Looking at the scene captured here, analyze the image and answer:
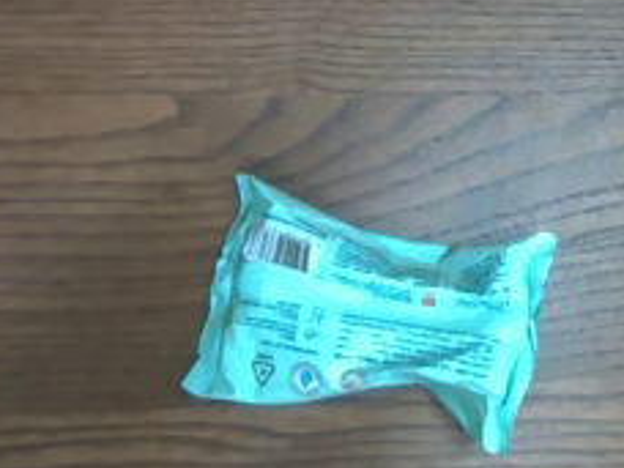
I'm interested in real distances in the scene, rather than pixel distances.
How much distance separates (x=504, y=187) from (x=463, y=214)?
0.068 feet

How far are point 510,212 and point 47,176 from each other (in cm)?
18.1

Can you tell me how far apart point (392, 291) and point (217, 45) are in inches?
4.92

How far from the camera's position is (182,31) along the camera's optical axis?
1.222ft

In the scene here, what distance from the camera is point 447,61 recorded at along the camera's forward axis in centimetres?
36.6

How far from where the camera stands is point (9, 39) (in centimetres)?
37.6

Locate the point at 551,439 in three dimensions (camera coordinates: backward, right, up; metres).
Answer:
(-0.352, 0.097, -0.084)

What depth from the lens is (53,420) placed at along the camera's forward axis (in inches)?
14.32

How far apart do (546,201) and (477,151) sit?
0.115 ft

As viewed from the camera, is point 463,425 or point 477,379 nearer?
point 477,379

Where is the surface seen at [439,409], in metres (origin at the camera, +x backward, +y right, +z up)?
(-0.355, 0.051, -0.070)

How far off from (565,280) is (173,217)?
0.520ft

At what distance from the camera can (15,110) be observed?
373 millimetres

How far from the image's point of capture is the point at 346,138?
366mm

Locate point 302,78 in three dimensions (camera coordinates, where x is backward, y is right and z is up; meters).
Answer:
(-0.368, -0.002, 0.063)

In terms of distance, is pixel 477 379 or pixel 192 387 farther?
pixel 192 387

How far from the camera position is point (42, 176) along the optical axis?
0.371 metres

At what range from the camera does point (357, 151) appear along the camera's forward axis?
365mm

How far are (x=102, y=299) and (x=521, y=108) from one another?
0.183m

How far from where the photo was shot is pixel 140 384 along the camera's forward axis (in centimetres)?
36.3

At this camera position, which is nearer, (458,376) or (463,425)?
(458,376)
